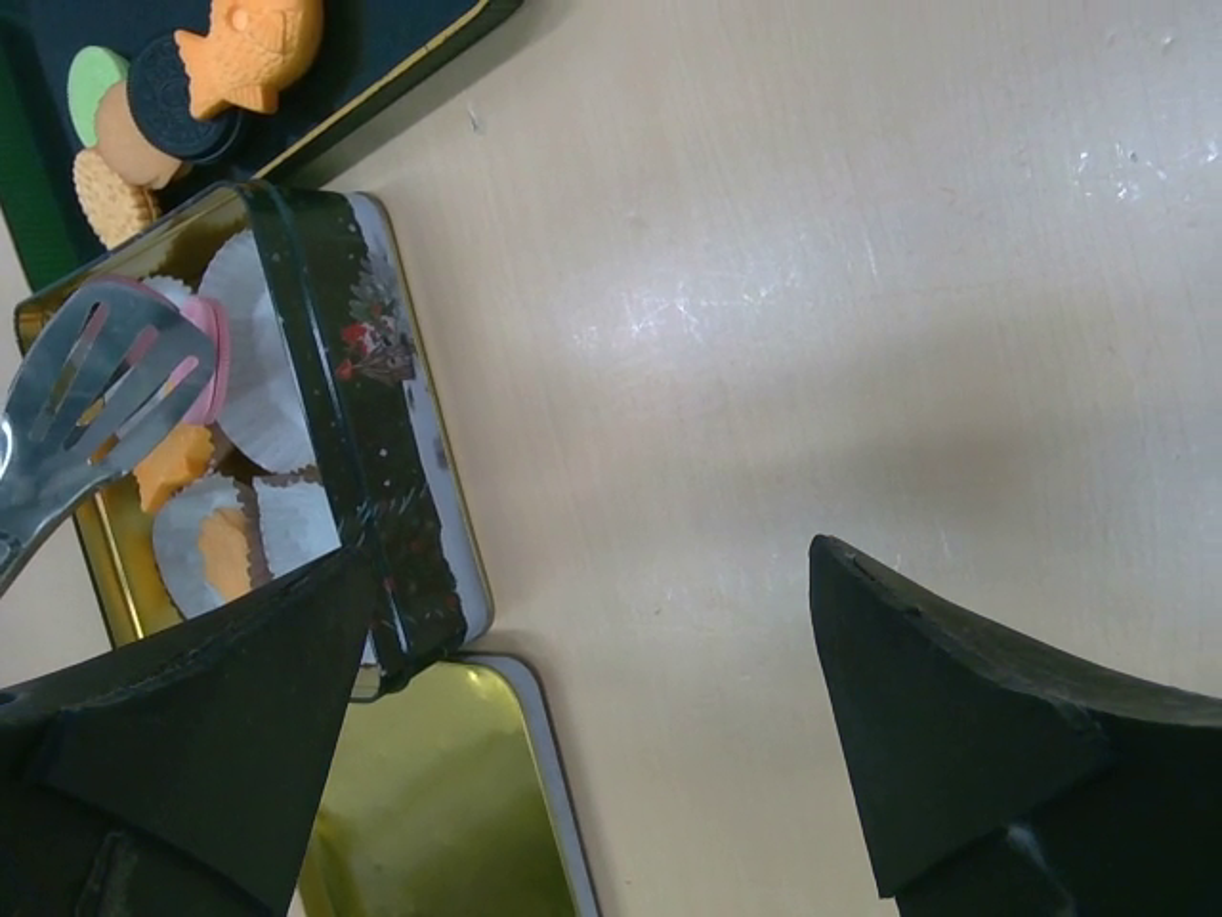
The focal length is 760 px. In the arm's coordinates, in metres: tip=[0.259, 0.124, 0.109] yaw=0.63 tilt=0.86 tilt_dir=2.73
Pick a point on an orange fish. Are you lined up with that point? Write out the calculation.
Orange fish: at (256, 48)
Where the gripper would land if lowered straight down: (744, 487)
Error right in the picture ≈ -0.162 m
Error up in the picture ≈ 0.141 m
Picture right, in the arm's axes = (cos(yaw), sin(yaw)) = (cos(0.63), sin(0.63)) = (0.808, 0.589)
Picture up, in the arm's axes = (-sin(yaw), cos(yaw)) = (-0.589, 0.808)
Move = error right · picture right + error up · picture up = -0.162 · (0.808, 0.589) + 0.141 · (-0.589, 0.808) = (-0.214, 0.019) m
Target = tip + move = (0.259, 0.124) + (-0.214, 0.019) = (0.045, 0.143) m
Distance to move = √((-0.214)² + 0.019²) = 0.215 m
Lined up (within 0.02 m)? 0.215 ≥ 0.02, so no
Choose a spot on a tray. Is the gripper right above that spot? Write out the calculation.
Tray: at (384, 46)
Where the gripper would land if lowered straight down: (744, 487)
Error right in the picture ≈ -0.124 m
Error up in the picture ≈ 0.141 m
Picture right, in the arm's axes = (cos(yaw), sin(yaw)) = (cos(0.63), sin(0.63)) = (0.808, 0.589)
Picture up, in the arm's axes = (-sin(yaw), cos(yaw)) = (-0.589, 0.808)
Move = error right · picture right + error up · picture up = -0.124 · (0.808, 0.589) + 0.141 · (-0.589, 0.808) = (-0.183, 0.041) m
Target = tip + move = (0.259, 0.124) + (-0.183, 0.041) = (0.076, 0.165) m
Distance to move = √((-0.183)² + 0.041²) = 0.188 m
Lined up (within 0.02 m)? 0.188 ≥ 0.02, so no
